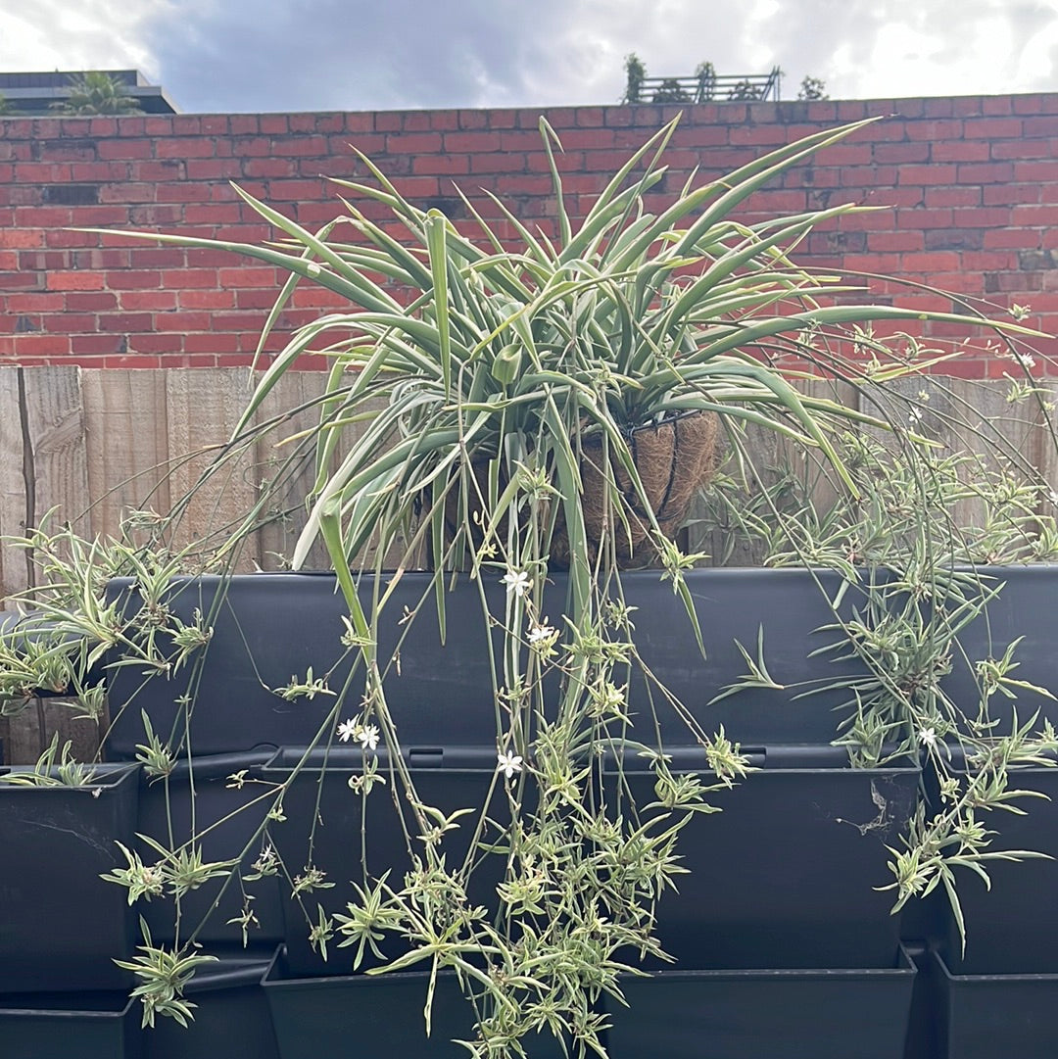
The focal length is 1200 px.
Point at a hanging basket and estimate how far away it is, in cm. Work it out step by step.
Pixel: (658, 475)
Opposite edges: (430, 558), (716, 457)
Span in pixels = sqrt((716 - 430)**2 + (558 - 457)**2) = 303 px
True span ~ 35.0 cm
Distance from the camera = focal length * true span / span in pixels = 1200 * 35.0 / 303 = 138.6 cm
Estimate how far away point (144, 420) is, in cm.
188.4
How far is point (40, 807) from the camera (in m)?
1.24
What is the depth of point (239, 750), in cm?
131.9
